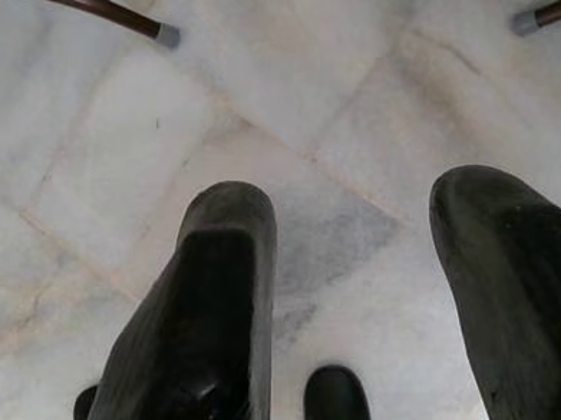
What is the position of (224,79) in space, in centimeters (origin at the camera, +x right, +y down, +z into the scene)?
(-7.0, -16.3, 73.3)

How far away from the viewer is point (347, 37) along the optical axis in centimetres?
72.4

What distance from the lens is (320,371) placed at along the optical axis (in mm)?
660

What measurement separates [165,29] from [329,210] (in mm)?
313

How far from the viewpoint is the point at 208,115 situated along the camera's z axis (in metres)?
0.727

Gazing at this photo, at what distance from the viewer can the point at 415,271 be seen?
0.667 m

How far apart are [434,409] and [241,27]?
515 millimetres

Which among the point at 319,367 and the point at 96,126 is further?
the point at 96,126

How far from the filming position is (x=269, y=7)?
0.743 meters

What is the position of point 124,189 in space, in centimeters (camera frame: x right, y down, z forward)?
(-19.3, -2.4, 72.4)

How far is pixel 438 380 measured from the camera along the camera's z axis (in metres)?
0.645

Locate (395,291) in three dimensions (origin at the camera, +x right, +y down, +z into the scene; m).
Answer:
(0.133, 0.095, 0.666)

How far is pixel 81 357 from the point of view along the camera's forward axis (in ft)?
2.287

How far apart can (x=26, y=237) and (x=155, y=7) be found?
0.336m

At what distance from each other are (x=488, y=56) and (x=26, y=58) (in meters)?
0.593

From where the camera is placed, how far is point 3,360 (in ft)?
2.323

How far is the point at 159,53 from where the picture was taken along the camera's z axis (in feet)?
2.455

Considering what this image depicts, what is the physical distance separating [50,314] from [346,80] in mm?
460

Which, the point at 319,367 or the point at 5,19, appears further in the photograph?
the point at 5,19

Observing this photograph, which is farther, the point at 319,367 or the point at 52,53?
the point at 52,53

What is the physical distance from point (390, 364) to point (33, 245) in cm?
45.6
